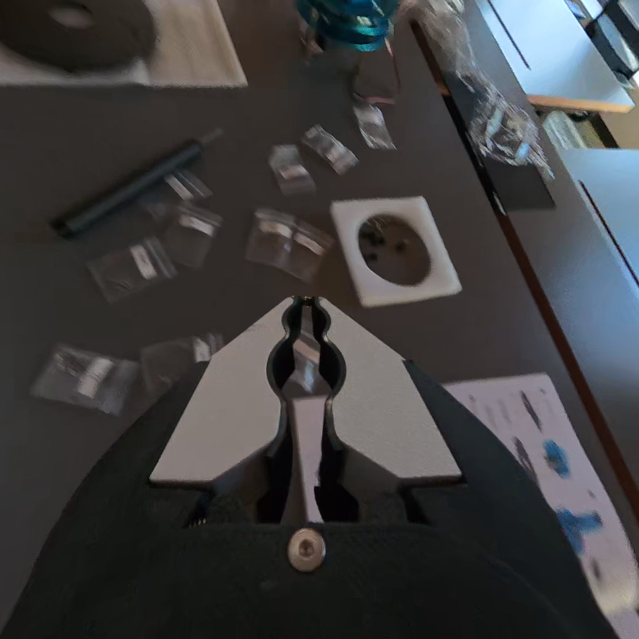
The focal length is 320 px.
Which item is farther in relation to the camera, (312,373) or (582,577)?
(312,373)

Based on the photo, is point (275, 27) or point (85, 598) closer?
point (85, 598)

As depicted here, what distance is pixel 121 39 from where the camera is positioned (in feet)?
1.133

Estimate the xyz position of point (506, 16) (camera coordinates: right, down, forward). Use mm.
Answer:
(836, -1369, 1500)

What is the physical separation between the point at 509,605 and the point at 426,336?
0.299 meters

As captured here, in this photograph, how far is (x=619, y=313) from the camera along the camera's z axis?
16.58 inches

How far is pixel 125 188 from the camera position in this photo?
0.284 metres

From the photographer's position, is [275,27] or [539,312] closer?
[539,312]

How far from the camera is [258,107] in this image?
37.7 centimetres

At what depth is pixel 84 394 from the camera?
230mm

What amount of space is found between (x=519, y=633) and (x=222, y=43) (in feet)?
1.754

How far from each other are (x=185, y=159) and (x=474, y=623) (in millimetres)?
374

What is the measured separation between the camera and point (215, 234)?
305mm

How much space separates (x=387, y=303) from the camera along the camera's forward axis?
12.92 inches

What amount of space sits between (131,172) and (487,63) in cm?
58.5

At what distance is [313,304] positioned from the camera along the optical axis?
0.130 m

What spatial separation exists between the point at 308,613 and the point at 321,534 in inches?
0.40

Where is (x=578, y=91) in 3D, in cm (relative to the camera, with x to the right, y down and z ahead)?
(111.5, -98.6, 143.8)

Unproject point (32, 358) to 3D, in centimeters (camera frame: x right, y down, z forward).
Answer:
(-21.4, 2.8, 22.9)

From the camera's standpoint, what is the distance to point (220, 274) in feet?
0.959

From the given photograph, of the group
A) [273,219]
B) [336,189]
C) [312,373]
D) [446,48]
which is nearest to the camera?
[312,373]

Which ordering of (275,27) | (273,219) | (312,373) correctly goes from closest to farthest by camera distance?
1. (312,373)
2. (273,219)
3. (275,27)
